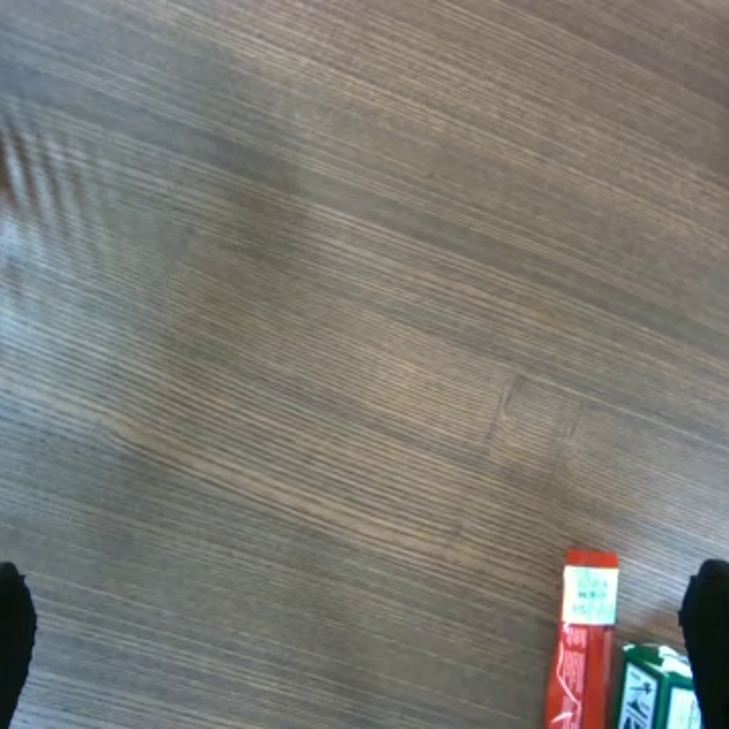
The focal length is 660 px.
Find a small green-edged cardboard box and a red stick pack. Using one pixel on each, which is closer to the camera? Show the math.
Small green-edged cardboard box: at (659, 701), depth ~ 27.4 cm
Red stick pack: at (588, 616), depth ~ 30.3 cm
Compare the depths: 27.4 < 30.3
Closer: small green-edged cardboard box
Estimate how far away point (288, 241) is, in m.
0.31
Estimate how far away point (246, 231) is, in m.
0.30
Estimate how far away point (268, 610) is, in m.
0.28
